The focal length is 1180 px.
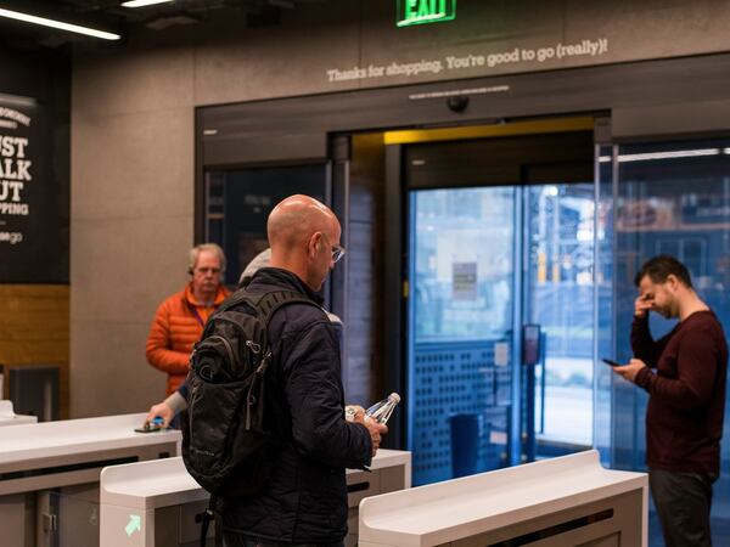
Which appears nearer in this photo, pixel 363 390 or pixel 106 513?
pixel 106 513

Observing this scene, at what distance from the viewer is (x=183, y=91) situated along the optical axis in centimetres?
788

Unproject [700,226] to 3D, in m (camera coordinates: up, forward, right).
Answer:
(0.24, 5.97, 1.69)

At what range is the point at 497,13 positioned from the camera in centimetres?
651

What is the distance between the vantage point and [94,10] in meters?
7.29

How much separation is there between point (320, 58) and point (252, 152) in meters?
0.77

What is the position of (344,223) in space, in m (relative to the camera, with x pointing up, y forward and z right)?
(0.31, 7.33, -0.13)

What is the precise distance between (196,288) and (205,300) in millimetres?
76

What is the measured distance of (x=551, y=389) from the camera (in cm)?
866

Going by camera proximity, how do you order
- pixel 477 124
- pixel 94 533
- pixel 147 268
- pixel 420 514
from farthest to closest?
pixel 147 268 > pixel 477 124 > pixel 94 533 > pixel 420 514

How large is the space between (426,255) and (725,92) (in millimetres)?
2883

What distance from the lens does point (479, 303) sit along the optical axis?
328 inches

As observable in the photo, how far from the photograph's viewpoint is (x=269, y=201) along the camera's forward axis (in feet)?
25.1

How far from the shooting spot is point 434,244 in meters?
8.26

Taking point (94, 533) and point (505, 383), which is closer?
point (94, 533)

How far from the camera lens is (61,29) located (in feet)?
24.1

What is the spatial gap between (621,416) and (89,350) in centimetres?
401

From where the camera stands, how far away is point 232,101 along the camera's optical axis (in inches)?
300

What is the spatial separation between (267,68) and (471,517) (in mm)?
5021

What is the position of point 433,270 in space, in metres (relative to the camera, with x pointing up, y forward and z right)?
(0.02, 8.29, 0.48)

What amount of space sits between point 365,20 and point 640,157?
6.36ft

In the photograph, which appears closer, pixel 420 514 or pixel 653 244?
pixel 420 514

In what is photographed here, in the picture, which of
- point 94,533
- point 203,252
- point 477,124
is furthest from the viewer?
point 477,124
